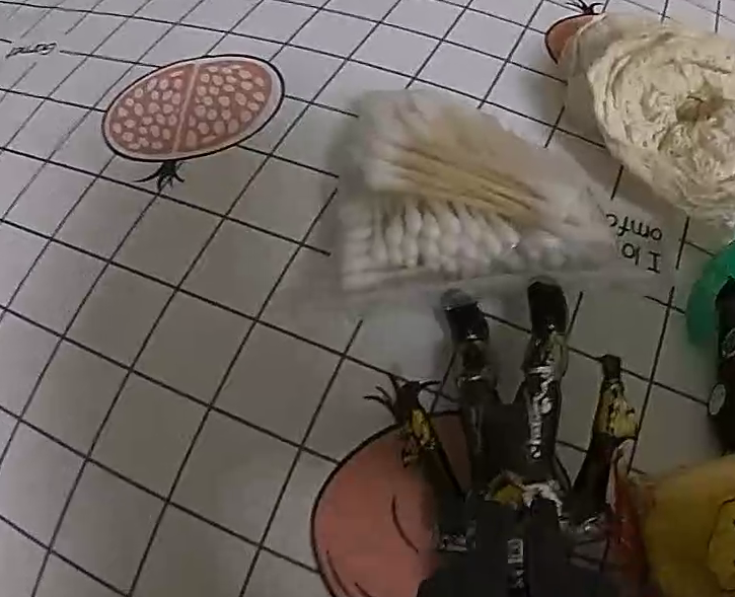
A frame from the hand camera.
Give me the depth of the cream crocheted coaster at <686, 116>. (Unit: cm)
18.6 centimeters
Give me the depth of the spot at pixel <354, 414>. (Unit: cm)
17.1 centimeters
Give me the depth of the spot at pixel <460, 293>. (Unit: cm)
16.8 centimeters
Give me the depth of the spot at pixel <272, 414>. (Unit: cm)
17.1 centimeters
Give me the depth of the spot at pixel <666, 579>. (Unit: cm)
11.9 centimeters
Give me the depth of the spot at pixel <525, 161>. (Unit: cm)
16.8 centimeters
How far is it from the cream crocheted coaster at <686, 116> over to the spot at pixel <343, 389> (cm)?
14.5 centimeters
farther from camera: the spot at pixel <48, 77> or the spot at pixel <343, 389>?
The spot at pixel <48, 77>
